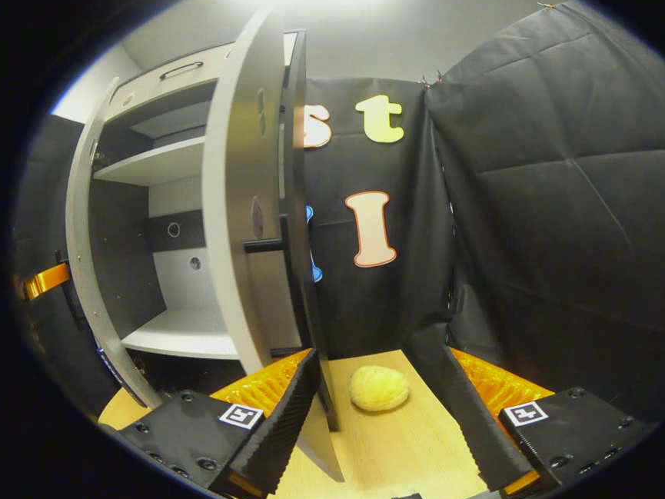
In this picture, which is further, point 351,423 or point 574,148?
point 351,423

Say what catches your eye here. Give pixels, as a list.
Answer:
- wooden bench (417,444)

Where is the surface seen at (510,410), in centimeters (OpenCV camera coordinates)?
(5.9, 6.7, 5.2)

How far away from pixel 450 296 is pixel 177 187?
42.51 inches

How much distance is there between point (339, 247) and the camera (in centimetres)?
89.3

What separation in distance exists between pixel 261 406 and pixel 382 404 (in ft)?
2.080

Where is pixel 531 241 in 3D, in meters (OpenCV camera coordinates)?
(0.495, -0.023, 0.475)

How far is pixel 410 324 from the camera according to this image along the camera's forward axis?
0.957 meters

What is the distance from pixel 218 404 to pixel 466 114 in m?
0.905

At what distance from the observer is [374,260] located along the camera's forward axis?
0.909 metres

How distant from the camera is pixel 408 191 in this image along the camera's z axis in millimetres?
885

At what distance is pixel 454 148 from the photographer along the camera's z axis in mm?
711

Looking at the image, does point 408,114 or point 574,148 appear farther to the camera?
point 408,114

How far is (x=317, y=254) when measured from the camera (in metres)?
0.889

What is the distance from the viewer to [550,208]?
392 millimetres

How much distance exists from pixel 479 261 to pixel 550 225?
0.342m

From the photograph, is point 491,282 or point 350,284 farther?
point 350,284

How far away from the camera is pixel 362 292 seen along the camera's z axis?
0.923m
